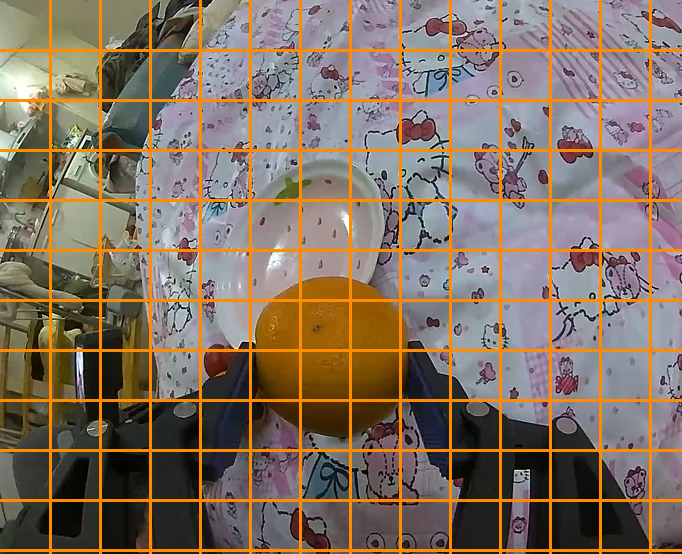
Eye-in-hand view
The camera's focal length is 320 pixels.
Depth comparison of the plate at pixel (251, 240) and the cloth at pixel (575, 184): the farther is the plate.
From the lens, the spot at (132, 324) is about one hundred thirty-four centimetres away.
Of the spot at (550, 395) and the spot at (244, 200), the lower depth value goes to the spot at (550, 395).
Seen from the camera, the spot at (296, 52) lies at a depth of forty-one centimetres.
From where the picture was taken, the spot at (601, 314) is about fourteen centimetres away.
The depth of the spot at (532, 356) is sixteen centimetres.
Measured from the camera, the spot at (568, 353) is fourteen centimetres away.
